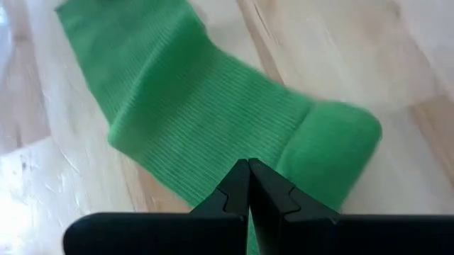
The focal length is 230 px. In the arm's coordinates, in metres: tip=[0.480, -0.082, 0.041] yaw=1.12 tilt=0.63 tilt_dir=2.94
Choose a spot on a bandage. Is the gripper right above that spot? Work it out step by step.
Bandage: at (212, 163)
Spot straight below the gripper: (255, 175)
Offset right in the picture ≈ -0.028 m
Offset up in the picture ≈ 0.008 m
Picture right, in the arm's axes = (cos(yaw), sin(yaw)) = (cos(1.12), sin(1.12)) = (0.436, 0.900)
Picture up, in the arm's axes = (-sin(yaw), cos(yaw)) = (-0.900, 0.436)
Move = offset right × picture right + offset up × picture up = -0.028 × (0.436, 0.900) + 0.008 × (-0.900, 0.436) = (-0.019, -0.022) m
New position = tip + move = (0.480, -0.082) + (-0.019, -0.022) = (0.461, -0.104) m
Length of the move = √((-0.019)² + (-0.022)²) = 0.029 m
Lined up (within 0.02 m)? 0.029 ≥ 0.02, so no
